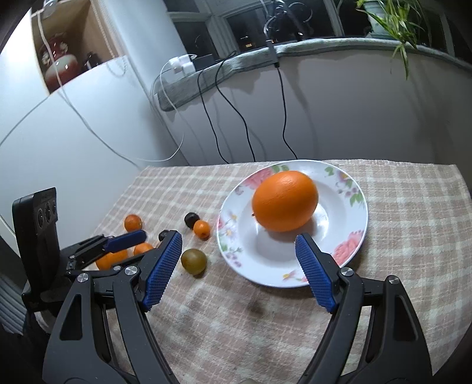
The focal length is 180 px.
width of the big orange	0.07 m
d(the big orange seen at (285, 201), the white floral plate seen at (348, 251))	0.08 m
